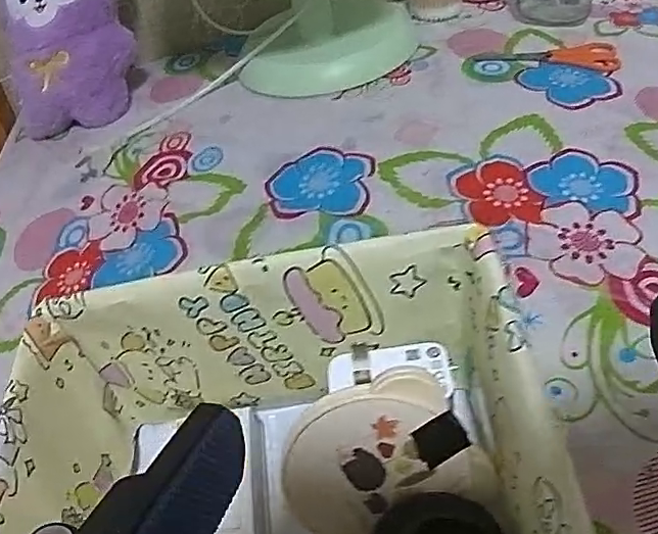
The round cream disc at (374,455) to point (205,372), how far? Round it.
Answer:
9 cm
How distant is point (646,380) from point (279,515)? Round it.
Answer:
18 cm
Point (534,329) nearer to the lens than the round cream disc at (374,455)? Write 1 for yes and 0 for no.
Answer:
0
